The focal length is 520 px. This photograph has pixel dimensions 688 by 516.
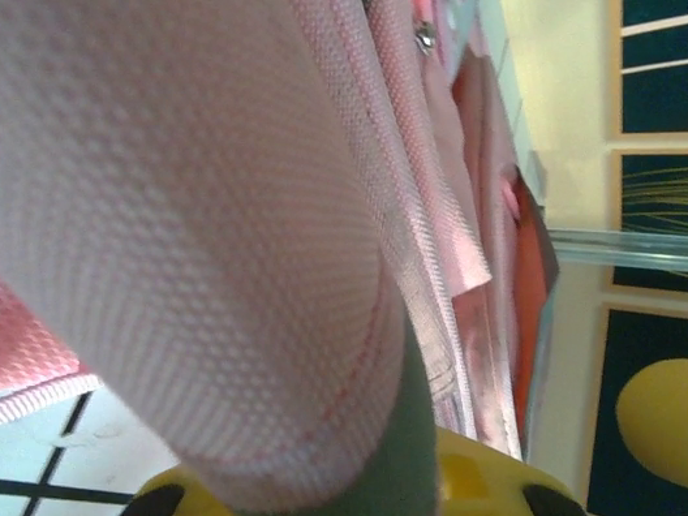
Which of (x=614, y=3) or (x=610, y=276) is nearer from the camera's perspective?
(x=614, y=3)

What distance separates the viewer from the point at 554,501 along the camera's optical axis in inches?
2.45

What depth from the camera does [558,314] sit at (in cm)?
86.7

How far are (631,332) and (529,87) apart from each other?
43.9 cm

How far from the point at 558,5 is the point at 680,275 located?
0.528m

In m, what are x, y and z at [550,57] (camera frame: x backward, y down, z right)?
(-0.569, -0.223, 0.231)

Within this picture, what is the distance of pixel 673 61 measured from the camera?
0.531 m

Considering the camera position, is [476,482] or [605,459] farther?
[605,459]

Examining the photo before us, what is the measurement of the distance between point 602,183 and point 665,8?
0.306m

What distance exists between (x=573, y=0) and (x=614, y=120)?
188 millimetres

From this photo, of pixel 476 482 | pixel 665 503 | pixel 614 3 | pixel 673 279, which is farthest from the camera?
pixel 673 279

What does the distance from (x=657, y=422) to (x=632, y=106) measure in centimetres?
45.5

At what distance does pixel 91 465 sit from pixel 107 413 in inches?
0.67

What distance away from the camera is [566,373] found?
82.3 cm

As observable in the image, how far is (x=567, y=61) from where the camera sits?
22.40 inches

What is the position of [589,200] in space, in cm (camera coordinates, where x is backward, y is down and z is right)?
(-79.6, -9.0, 37.9)

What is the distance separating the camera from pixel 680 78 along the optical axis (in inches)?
21.52

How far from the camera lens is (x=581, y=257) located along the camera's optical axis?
88.5cm

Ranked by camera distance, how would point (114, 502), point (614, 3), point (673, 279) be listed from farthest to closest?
1. point (673, 279)
2. point (614, 3)
3. point (114, 502)

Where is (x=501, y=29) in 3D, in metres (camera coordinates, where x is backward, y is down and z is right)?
(-0.534, -0.240, 0.165)

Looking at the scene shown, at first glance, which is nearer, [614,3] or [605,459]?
[614,3]

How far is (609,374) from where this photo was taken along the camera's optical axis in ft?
2.626

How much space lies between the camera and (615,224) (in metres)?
0.839
